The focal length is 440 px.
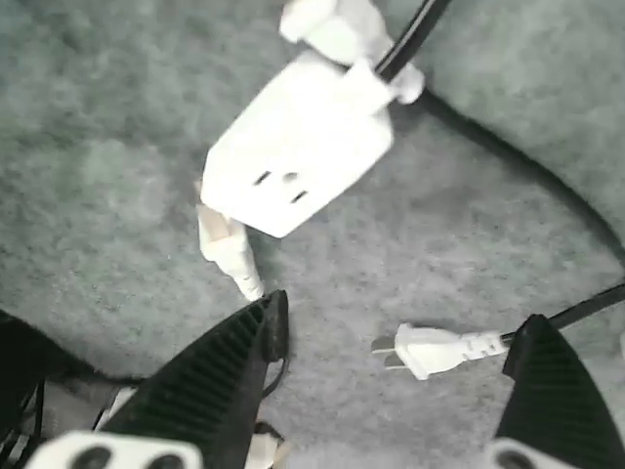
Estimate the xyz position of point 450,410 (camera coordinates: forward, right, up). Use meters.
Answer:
(0.221, 0.064, -0.088)

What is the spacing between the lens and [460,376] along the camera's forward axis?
0.20 m

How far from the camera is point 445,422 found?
229mm

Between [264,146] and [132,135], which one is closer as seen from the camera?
[264,146]

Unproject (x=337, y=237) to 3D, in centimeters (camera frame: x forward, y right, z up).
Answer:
(15.6, 0.5, -0.1)

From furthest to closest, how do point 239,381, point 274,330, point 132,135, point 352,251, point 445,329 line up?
point 445,329 > point 352,251 > point 132,135 > point 274,330 > point 239,381

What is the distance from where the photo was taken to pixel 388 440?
9.88 inches

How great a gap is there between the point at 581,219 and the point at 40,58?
16.8 centimetres

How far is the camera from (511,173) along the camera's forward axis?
13.1 cm

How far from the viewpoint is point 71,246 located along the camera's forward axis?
0.582ft

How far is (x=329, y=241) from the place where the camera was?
0.16m

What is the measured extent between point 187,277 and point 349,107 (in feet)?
0.36

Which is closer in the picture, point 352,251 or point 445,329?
point 352,251

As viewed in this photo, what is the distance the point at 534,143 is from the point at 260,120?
7.6 centimetres

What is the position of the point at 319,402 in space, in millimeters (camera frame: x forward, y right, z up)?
(233, -2, -88)

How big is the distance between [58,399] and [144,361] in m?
0.08

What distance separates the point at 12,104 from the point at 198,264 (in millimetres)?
80

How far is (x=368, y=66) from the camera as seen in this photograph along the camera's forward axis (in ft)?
0.33

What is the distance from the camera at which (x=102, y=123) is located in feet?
0.45

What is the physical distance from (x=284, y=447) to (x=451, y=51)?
0.813ft

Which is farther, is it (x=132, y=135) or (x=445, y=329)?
(x=445, y=329)

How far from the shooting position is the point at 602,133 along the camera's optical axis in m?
0.12

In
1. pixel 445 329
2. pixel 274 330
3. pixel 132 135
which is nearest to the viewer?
pixel 274 330
